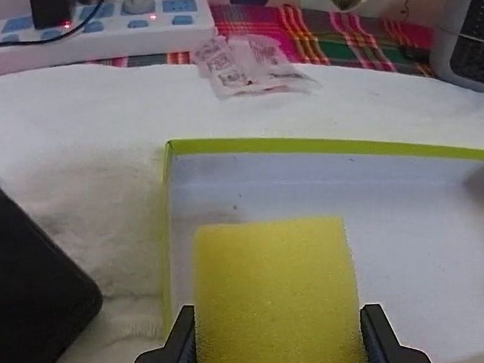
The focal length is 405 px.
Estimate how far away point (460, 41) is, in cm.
35.1
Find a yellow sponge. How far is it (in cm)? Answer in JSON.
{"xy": [279, 323], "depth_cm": 10.4}
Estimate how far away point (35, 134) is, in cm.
23.0
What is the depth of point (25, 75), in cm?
26.0
